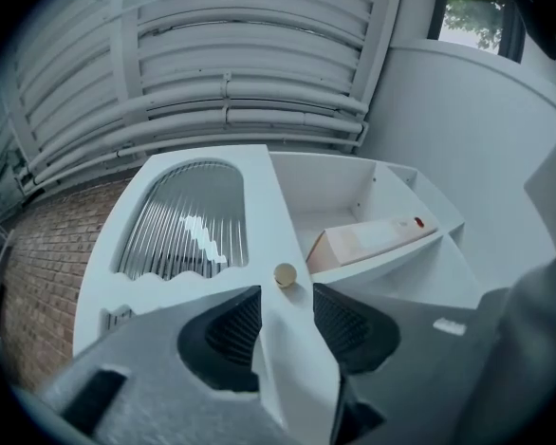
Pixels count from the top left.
Tell me how far into the scene the spot at (227,132) sits, measured from the camera. Roughly is fine.
=> 32 inches.
Tell me how far into the scene the spot at (298,258) sits, measured from the camera. Roughly is fine.
=> 6 inches.
Tell me how far into the scene the spot at (162,142) sits, measured from the camera. Roughly is fine.
=> 28 inches.
